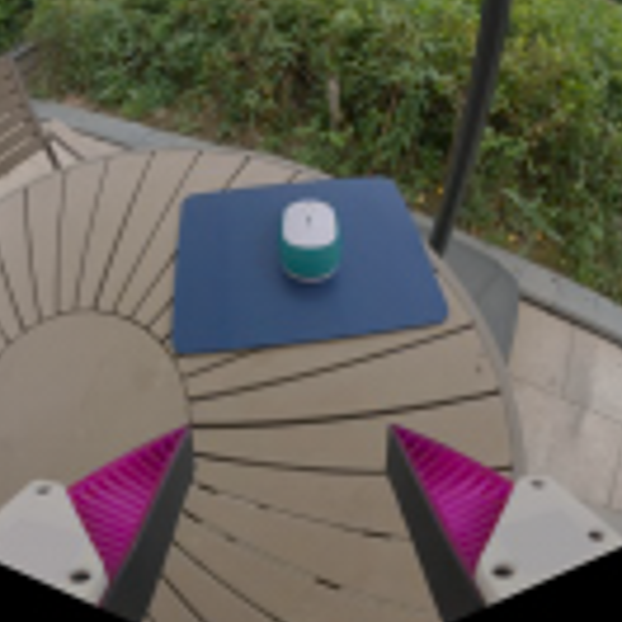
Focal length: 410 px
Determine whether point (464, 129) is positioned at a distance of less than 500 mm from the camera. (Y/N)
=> N
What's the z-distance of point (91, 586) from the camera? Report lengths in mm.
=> 61 mm
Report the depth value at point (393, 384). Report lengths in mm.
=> 343 mm
